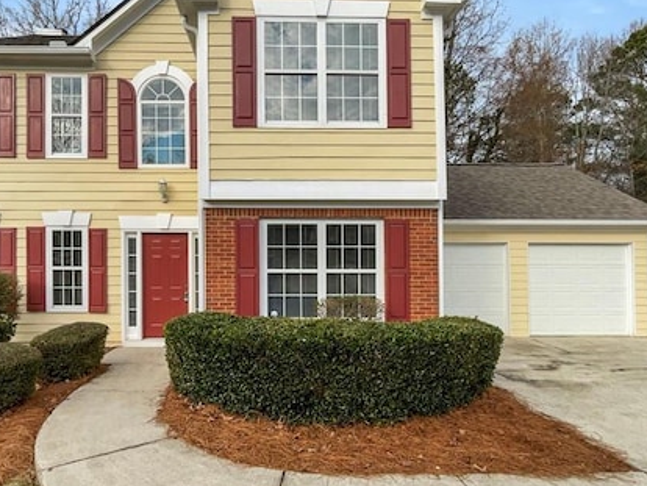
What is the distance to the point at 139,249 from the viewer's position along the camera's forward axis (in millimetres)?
9702

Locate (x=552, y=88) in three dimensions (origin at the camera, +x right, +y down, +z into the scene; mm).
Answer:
(10665, -7329, 23956)

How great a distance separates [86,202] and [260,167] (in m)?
4.52

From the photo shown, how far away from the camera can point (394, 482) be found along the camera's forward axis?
4253 mm

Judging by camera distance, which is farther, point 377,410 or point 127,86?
point 127,86

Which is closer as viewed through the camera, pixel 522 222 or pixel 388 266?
pixel 388 266

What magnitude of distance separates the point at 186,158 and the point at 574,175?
33.9 feet

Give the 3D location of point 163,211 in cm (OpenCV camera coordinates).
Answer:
(-325, -64, 974)

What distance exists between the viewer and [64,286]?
31.6ft

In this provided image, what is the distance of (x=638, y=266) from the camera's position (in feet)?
37.8

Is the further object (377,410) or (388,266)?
(388,266)

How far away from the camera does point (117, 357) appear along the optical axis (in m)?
8.50

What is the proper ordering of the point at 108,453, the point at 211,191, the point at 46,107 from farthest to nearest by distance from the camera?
1. the point at 46,107
2. the point at 211,191
3. the point at 108,453

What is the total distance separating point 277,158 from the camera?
7216 millimetres

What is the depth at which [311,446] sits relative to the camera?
4.85m

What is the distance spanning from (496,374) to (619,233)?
18.4 ft

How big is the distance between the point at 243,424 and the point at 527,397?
3.84 meters

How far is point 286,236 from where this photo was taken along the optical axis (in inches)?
295

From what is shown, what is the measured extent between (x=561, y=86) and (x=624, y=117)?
412 centimetres

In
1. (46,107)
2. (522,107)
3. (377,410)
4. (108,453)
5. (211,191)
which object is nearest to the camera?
(108,453)

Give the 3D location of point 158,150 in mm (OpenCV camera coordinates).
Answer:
(-3380, -1891, 9759)

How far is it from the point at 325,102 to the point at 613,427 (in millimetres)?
5361

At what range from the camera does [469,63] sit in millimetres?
19853
